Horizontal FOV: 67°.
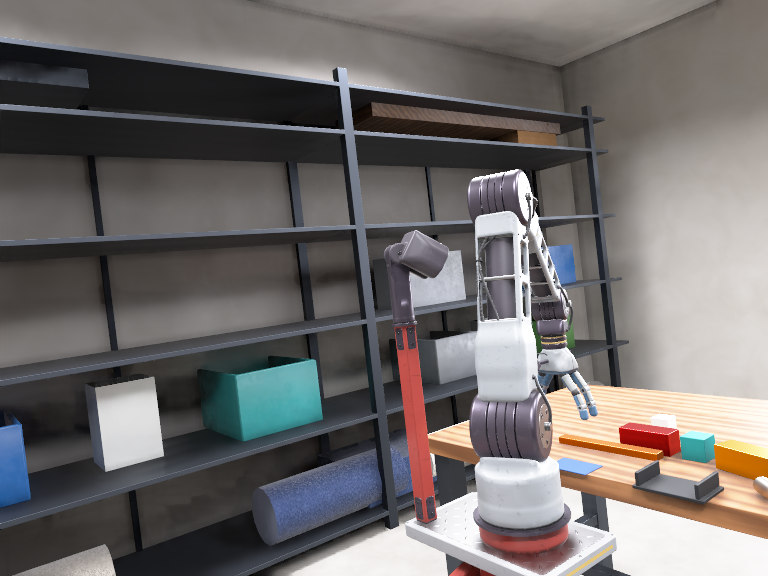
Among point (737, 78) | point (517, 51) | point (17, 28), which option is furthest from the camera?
point (517, 51)

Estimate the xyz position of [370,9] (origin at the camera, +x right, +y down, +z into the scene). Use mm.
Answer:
(-89, -1839, 3847)

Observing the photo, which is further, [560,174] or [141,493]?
[560,174]

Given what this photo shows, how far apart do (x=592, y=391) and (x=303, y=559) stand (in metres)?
1.623

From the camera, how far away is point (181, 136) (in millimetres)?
2745

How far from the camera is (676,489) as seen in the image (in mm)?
1297

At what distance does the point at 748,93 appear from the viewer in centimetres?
423.1

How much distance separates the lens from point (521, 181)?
1.092 meters

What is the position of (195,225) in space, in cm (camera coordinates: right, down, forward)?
(-103.9, -34.5, 321.1)

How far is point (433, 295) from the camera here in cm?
360.0

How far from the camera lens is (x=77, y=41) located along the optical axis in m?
2.957

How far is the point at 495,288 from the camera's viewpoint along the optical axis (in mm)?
1076

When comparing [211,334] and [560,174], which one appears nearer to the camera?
[211,334]

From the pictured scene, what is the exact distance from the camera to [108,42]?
3047 millimetres

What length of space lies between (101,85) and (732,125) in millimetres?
4239

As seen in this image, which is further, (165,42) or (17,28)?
(165,42)

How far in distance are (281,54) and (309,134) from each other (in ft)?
3.302

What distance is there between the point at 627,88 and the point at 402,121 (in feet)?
8.121

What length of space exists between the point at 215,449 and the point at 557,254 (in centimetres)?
282.3

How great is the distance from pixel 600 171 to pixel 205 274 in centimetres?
366.9

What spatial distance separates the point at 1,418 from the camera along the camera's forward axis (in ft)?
8.618

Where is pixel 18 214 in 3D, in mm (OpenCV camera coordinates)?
(-1700, -342, 2710)

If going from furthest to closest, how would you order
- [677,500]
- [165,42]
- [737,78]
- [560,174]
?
[560,174] > [737,78] > [165,42] > [677,500]
